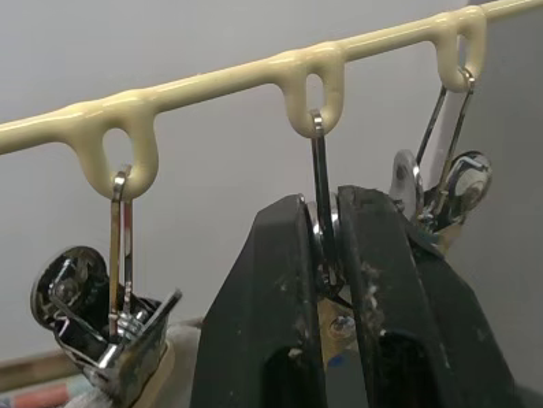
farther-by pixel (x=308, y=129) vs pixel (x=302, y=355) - 5.6cm
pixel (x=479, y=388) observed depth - 6.2cm
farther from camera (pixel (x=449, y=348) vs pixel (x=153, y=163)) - Pixel (x=153, y=163)
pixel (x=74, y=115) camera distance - 11.0cm
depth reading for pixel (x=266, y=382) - 6.4cm
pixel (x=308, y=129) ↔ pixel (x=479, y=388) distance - 7.3cm
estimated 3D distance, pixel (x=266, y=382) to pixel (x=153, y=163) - 6.6cm
